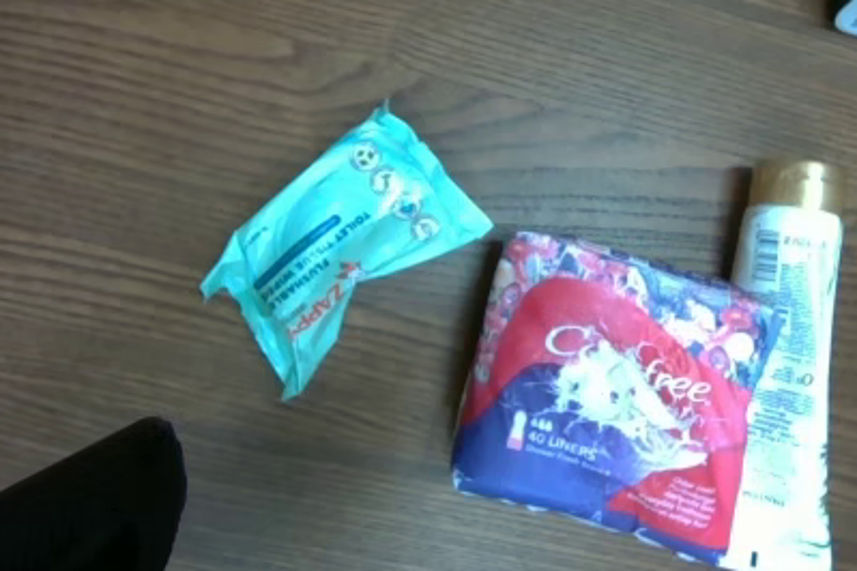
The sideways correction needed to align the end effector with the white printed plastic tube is 127 mm to the right.
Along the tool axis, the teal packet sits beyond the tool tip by 226 mm.
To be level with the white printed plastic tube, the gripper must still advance 231 mm.
